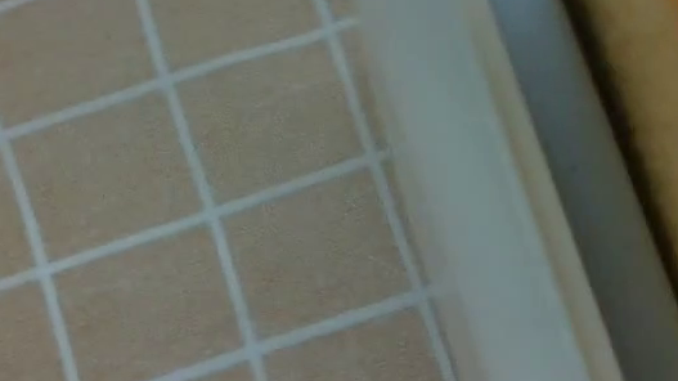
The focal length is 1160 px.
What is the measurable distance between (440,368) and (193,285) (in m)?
0.067

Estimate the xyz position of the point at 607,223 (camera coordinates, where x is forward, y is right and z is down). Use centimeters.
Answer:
(15.3, 3.6, 0.4)

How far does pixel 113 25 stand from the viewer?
314mm

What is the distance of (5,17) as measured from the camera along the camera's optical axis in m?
0.317

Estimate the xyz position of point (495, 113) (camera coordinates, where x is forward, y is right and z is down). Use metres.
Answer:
(0.155, 0.021, -0.010)

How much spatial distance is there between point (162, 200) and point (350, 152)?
1.97 inches

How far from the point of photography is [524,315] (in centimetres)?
15.1

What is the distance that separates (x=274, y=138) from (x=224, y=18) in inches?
1.40

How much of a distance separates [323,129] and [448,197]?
0.156 metres

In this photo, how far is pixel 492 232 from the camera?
153mm

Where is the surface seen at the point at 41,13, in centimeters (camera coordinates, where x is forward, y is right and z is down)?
(31.6, -7.9, -4.7)

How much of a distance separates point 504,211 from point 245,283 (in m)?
0.157

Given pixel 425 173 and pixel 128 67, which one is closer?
pixel 425 173

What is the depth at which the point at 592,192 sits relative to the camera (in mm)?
154

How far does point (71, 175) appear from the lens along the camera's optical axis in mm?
310

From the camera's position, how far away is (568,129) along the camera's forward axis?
6.11 inches

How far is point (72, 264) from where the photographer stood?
30.6 centimetres

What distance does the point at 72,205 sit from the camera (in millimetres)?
309

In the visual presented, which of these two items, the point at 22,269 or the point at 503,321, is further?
the point at 22,269

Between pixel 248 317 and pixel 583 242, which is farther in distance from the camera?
pixel 248 317

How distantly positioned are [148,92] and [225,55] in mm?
22
